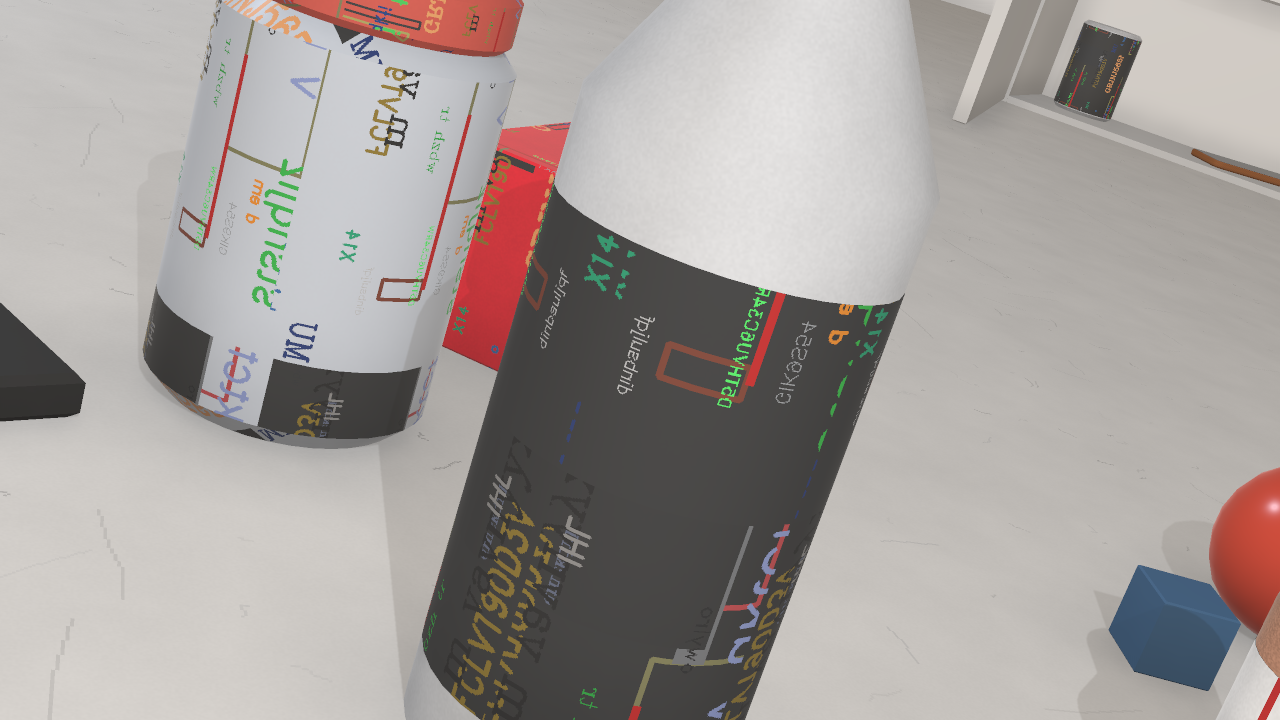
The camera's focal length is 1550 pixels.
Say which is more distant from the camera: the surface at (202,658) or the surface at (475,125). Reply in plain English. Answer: The surface at (475,125).
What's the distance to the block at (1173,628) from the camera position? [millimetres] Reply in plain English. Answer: Maybe 419 mm.
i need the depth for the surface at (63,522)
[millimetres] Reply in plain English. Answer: 330 mm or so.
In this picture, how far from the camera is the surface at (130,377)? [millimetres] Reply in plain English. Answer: The camera is 407 mm from the surface at (130,377).
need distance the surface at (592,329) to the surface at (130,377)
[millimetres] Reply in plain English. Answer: approx 196 mm
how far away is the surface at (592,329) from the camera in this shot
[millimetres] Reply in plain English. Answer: About 258 mm from the camera.
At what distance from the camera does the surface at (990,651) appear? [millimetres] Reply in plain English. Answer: Around 409 mm.
